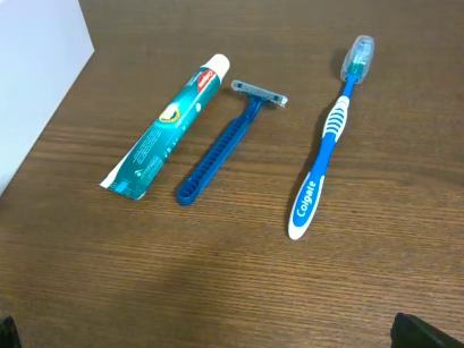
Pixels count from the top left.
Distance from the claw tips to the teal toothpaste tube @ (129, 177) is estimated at 16.7 centimetres.
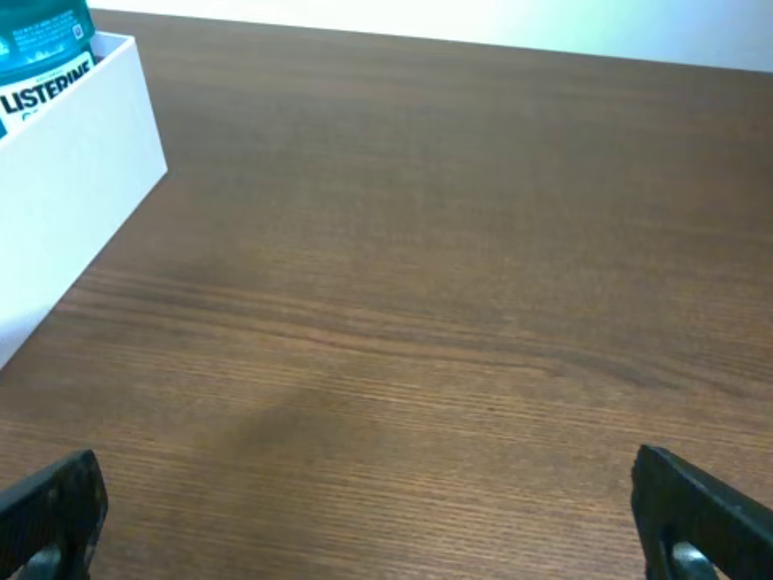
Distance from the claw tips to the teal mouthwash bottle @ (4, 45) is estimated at 26.7 centimetres.
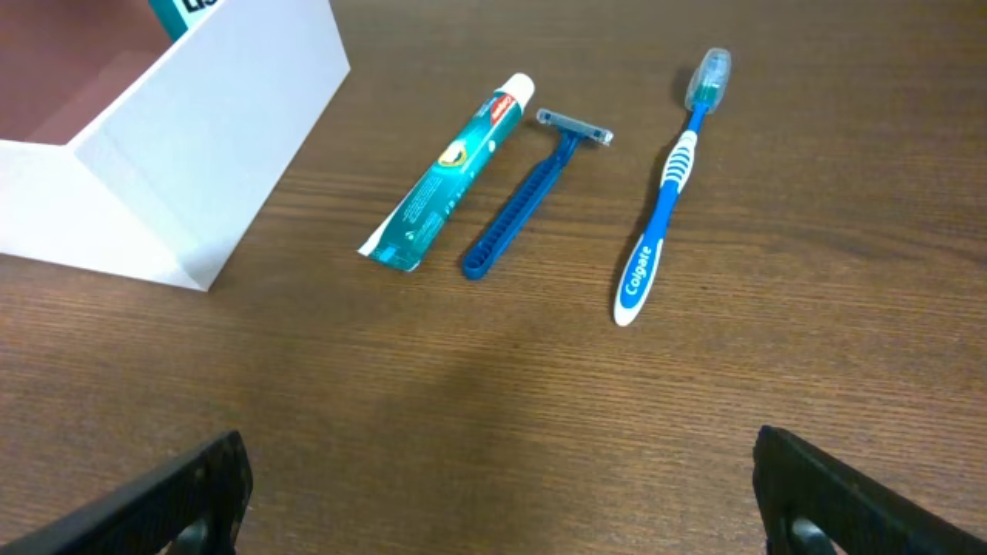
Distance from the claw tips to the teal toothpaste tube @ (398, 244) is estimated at 16.6 centimetres.
